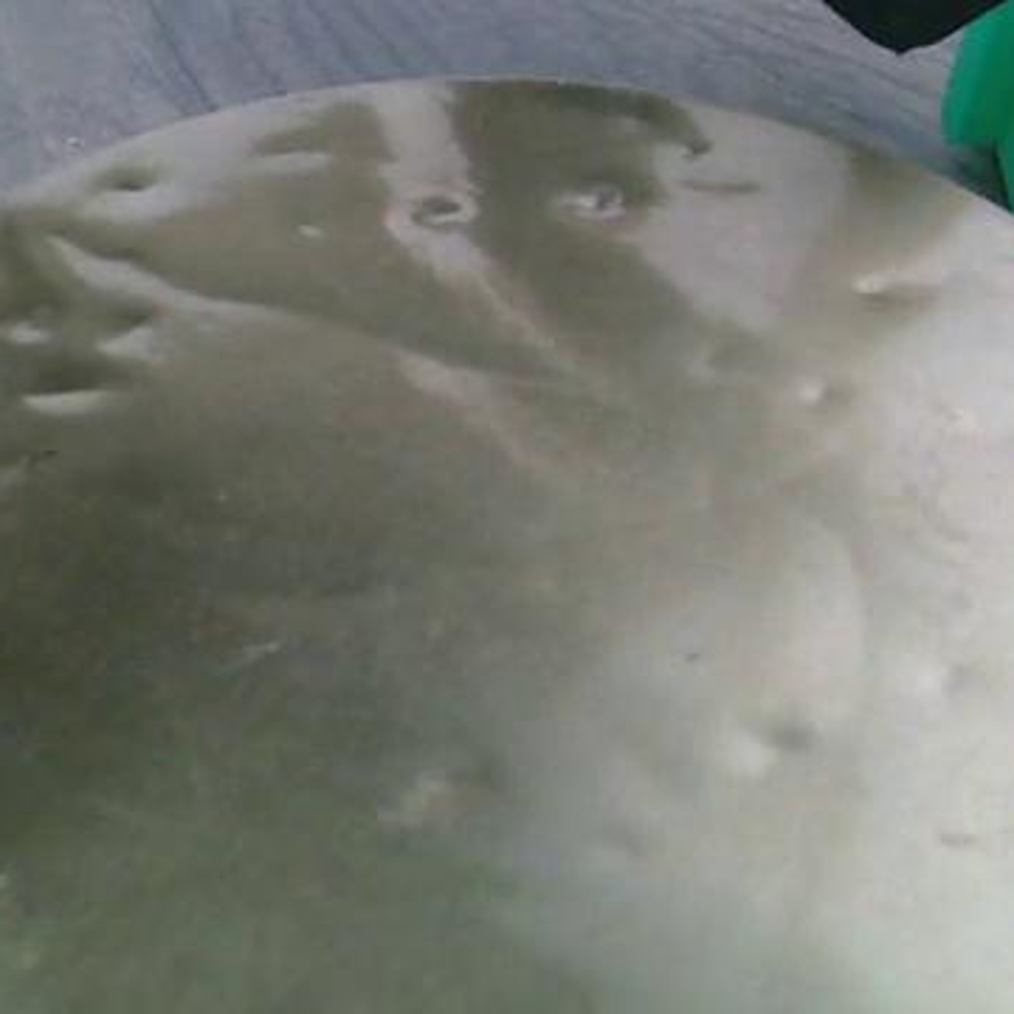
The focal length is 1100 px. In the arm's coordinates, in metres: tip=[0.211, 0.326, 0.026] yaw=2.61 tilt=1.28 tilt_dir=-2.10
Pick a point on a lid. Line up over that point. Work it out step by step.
Lid: pixel (590, 612)
Spot straight below the gripper: (480, 847)
Error right in the image: about 0.006 m
Error up in the image: about -0.015 m (measured in the arm's xy plane; from this camera angle, the point appears above the landing spot)
Image right, in the arm's axes = (cos(yaw), sin(yaw)) = (cos(2.61), sin(2.61)) = (-0.862, 0.507)
Image up, in the arm's axes = (-sin(yaw), cos(yaw)) = (-0.507, -0.862)
Move = error right * image right + error up * image up = 0.006 * (-0.862, 0.507) + (-0.015) * (-0.507, -0.862) = (0.002, 0.016) m
New position = tip + move = (0.211, 0.326) + (0.002, 0.016) = (0.213, 0.342) m
Length of the move = sqrt(0.002^2 + 0.016^2) = 0.016 m
Already lined up (within 0.02 m)? 0.016 < 0.02, so yes
